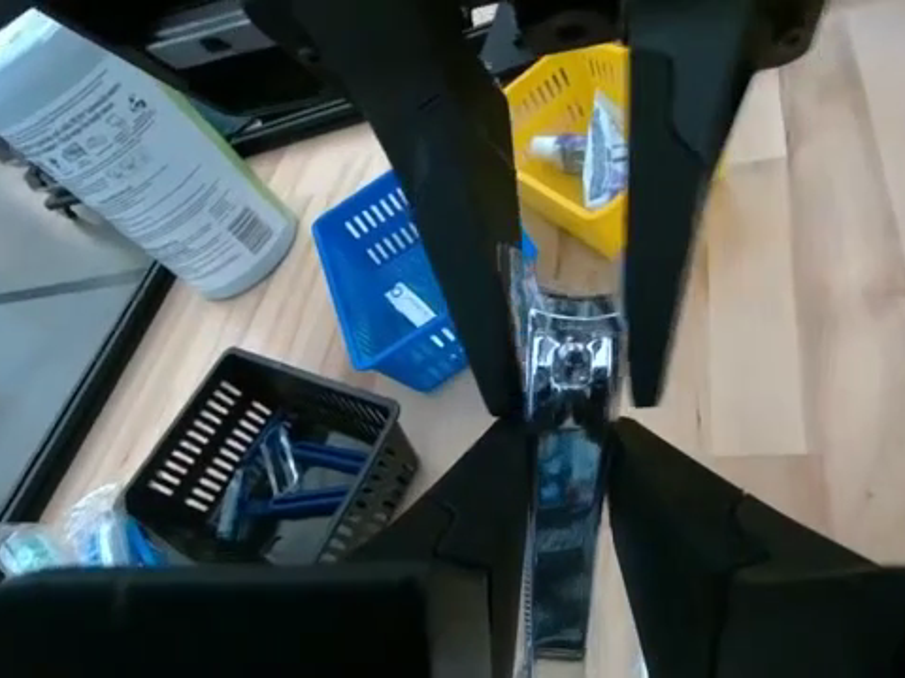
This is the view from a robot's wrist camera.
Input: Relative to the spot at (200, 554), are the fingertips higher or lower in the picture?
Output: Higher.
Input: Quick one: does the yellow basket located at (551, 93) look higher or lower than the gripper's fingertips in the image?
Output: Higher.
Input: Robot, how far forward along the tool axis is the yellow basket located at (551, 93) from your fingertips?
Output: 14.4 inches.
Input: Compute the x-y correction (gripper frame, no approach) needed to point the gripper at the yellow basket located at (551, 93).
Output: Right: 0.6 inches, then up: 3.0 inches.
